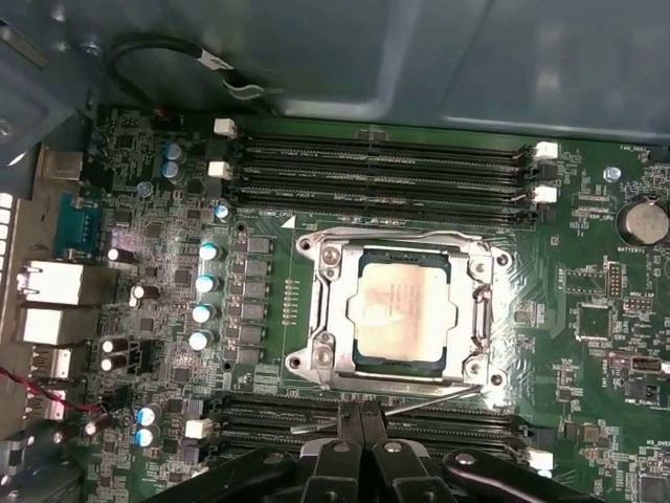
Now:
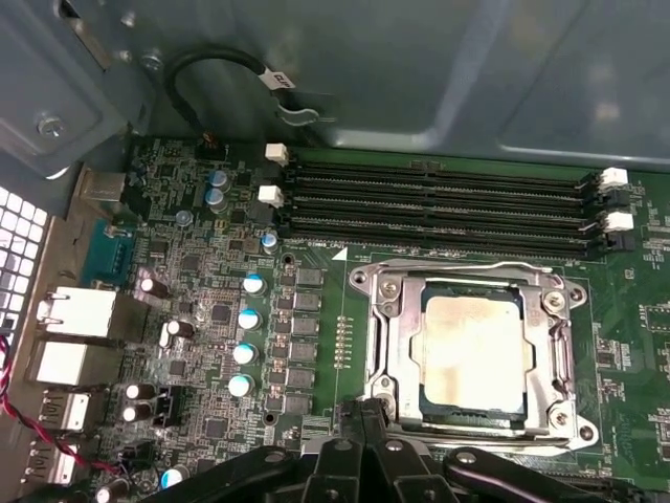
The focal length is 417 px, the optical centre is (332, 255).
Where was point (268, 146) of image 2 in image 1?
[216, 121]
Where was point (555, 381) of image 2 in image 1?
[473, 338]
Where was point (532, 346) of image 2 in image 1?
[455, 307]
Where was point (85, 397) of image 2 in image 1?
[67, 352]
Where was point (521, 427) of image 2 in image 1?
[440, 375]
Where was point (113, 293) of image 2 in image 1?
[80, 266]
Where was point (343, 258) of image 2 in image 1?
[291, 226]
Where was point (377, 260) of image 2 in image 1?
[322, 228]
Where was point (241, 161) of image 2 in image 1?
[196, 132]
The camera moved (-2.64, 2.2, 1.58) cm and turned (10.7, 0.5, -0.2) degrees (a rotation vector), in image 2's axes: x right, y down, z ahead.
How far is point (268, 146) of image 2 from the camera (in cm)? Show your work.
In image 1: (216, 121)
Lens distortion: small
Corrected for the turn = (216, 121) rotated by (-10.7, -0.5, 0.2) degrees = (217, 202)
Disparity in y = 202 − 146 = 56 px
Pixels from centre = 202 − 255 = -53 px
Depth = (focal length × move down − pixels from centre × move ahead) / disparity = (417 × 2.2 − (-53) × 1.58) / 56 = (917.4 − (-83.74)) / 56 = 1001.14 / 56 = 17.9 cm
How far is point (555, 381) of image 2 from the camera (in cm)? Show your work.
In image 1: (473, 338)
Lens distortion: small
Corrected for the turn = (473, 338) rotated by (-10.7, -0.5, 0.2) degrees = (476, 423)
Disparity in x = 476 − 555 = -79 px
Pixels from centre = 476 − 332 = 144 px
Depth = (focal length × move right − pixels from centre × move ahead) / disparity = (417 × (-2.64) − 144 × 1.58) / (-79) = (-1100.88 − 227.52) / (-79) = -1328.4 / (-79) = 16.8 cm
